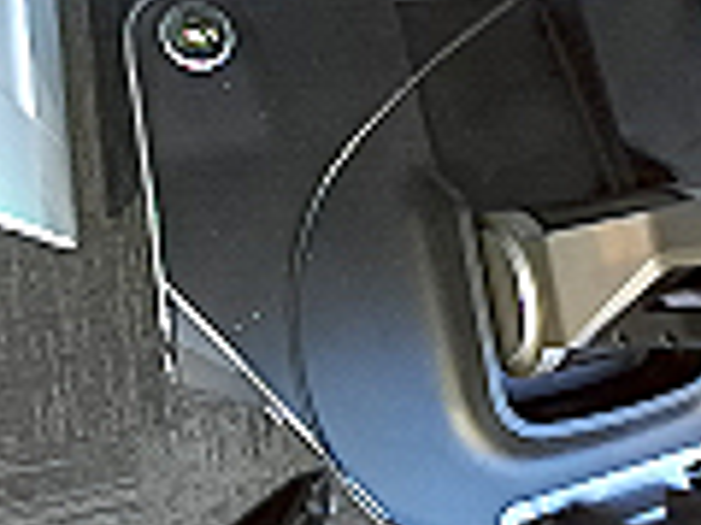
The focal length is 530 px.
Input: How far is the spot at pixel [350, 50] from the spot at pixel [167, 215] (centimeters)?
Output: I get 20.7cm.
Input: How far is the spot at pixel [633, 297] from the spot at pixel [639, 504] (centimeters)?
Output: I get 23.1cm.
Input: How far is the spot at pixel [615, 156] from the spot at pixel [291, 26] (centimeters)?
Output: I get 32.1cm.
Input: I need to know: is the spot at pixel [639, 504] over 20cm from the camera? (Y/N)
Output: Y
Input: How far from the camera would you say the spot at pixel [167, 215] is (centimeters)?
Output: Maybe 40.2cm.
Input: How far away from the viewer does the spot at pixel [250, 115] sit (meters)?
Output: Depth: 0.428m.
